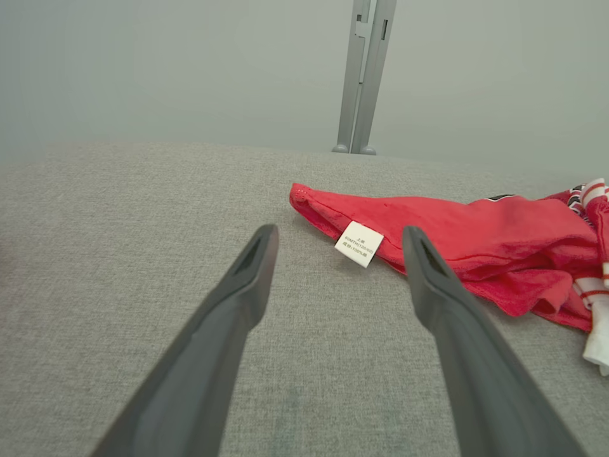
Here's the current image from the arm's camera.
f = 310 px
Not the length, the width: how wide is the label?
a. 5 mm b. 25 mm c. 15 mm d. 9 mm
b
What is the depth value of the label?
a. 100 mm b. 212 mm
b
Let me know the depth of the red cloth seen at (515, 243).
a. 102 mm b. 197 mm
b
